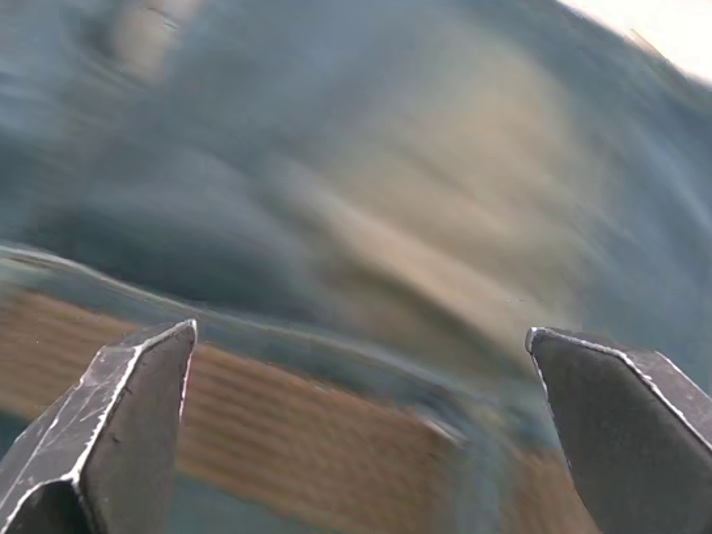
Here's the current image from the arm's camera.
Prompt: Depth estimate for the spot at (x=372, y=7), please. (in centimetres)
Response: 22.8 cm

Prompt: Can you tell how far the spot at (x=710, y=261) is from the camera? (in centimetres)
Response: 22.5 cm

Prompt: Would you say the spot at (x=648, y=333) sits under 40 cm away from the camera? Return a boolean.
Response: true

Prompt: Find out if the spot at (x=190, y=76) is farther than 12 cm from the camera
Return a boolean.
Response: true

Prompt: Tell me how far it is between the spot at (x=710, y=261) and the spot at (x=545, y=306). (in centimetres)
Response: 8.6 cm

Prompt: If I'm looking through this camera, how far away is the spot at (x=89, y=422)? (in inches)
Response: 2.5 in

